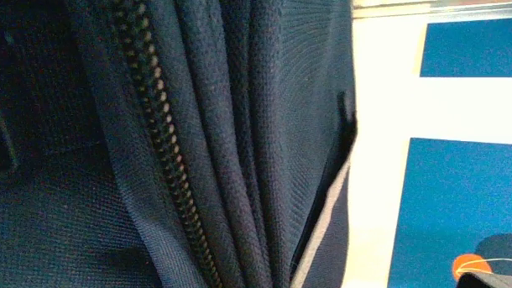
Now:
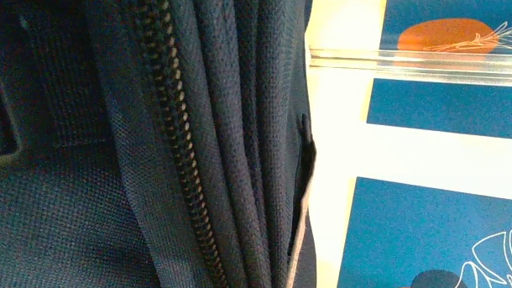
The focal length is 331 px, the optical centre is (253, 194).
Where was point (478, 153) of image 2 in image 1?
out of view
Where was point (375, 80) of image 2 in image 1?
[429, 25]
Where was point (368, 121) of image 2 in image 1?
[422, 74]
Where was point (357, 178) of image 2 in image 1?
[412, 139]
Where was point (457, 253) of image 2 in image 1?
out of view
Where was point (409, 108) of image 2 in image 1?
[470, 54]
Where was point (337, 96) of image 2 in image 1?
[385, 49]
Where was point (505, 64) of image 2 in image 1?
out of view
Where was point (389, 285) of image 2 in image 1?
[451, 251]
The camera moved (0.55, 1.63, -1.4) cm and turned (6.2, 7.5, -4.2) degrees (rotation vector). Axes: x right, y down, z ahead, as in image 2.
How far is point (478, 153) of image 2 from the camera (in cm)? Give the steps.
Match in image 1: out of view, so can't triangulate
Depth ≈ 61.6 cm
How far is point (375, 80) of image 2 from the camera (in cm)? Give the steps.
Match in image 1: (429, 25)
Lens distortion: small
Without the rotation = (429, 25) rotated by (-6.2, -7.5, 4.2) degrees = (380, 86)
Shift in y = 86 - 80 = 6 px, too small to triangulate
Depth ≈ 67.5 cm
